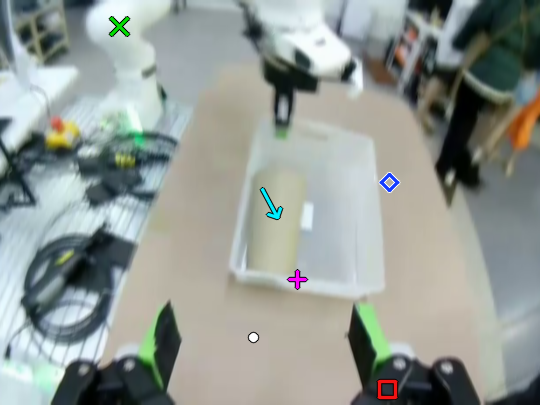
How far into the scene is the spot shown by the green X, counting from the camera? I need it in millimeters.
541

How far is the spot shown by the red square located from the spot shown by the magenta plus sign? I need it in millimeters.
331

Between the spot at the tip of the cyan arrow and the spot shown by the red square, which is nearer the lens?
spot shown by the red square

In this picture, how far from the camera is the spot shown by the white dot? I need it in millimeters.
408

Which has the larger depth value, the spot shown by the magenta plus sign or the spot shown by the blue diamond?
spot shown by the blue diamond

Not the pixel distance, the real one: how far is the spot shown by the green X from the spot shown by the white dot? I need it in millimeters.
635

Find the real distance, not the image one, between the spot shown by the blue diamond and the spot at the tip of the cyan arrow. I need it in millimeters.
325

